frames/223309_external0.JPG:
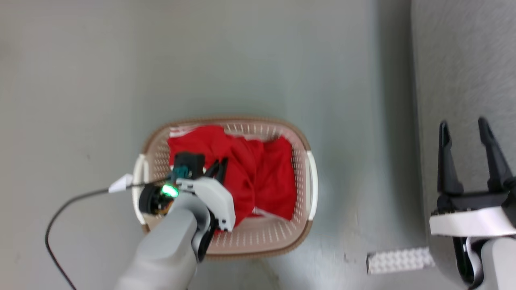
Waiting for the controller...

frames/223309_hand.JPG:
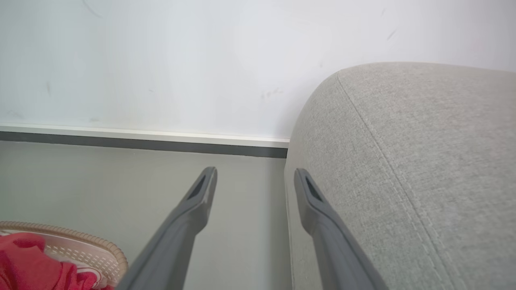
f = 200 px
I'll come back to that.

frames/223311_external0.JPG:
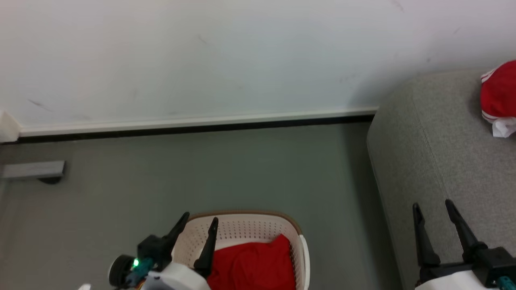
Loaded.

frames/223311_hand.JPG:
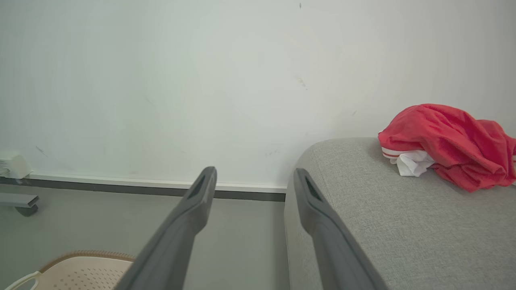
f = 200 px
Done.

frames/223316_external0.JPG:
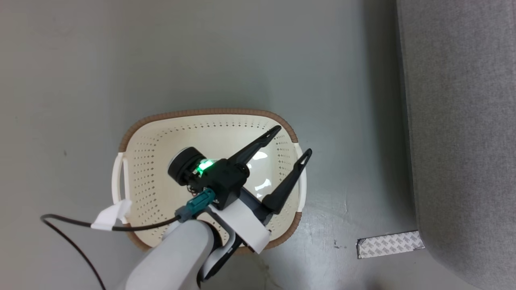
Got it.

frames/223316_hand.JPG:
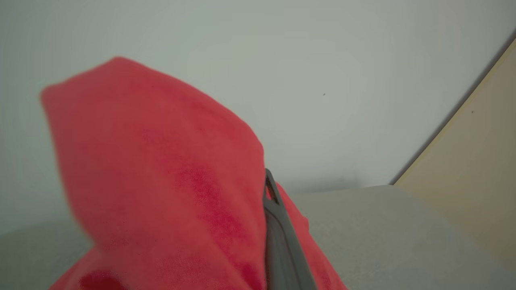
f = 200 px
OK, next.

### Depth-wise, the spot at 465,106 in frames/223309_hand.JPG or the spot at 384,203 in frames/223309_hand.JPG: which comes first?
the spot at 384,203 in frames/223309_hand.JPG

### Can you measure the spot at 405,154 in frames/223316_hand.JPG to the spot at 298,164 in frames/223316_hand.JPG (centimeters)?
About 45.4 cm.

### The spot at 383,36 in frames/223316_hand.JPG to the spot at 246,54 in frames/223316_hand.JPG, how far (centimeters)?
My estimate is 26.4 cm.

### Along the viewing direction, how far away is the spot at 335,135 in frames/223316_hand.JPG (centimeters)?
About 45.1 cm from the camera.

